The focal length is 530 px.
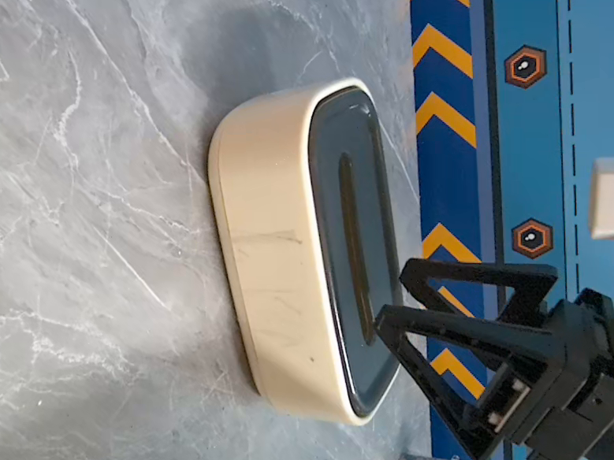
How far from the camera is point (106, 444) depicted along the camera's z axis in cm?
24.2

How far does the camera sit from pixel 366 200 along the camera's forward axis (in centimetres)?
37.4

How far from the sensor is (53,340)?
8.55 inches

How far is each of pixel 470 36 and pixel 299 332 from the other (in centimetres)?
56.2

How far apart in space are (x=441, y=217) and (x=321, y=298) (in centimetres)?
51.7

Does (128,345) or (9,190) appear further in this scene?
(128,345)

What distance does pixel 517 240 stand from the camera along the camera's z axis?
0.756 m

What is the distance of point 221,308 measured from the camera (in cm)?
33.5

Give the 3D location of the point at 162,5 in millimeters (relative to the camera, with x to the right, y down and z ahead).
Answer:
(-83, -120, 299)

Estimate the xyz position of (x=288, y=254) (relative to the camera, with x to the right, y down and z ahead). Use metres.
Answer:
(-0.013, 0.014, 0.308)

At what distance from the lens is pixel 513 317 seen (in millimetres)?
358

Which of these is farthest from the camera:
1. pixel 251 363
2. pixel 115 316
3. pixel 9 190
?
pixel 251 363

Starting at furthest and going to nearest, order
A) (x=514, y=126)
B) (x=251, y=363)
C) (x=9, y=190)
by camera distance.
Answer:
(x=514, y=126) > (x=251, y=363) > (x=9, y=190)

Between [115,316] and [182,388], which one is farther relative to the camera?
[182,388]

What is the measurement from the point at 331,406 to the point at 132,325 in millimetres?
136

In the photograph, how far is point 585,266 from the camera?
2.385ft

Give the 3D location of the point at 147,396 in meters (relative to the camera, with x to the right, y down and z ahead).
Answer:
(-0.086, 0.084, 0.270)

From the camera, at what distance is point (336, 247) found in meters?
0.327

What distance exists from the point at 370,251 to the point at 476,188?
43.7cm

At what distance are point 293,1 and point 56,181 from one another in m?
0.280

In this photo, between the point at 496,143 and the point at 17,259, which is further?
the point at 496,143

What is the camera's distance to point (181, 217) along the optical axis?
0.304 m

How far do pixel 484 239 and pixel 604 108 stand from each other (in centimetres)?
18.5
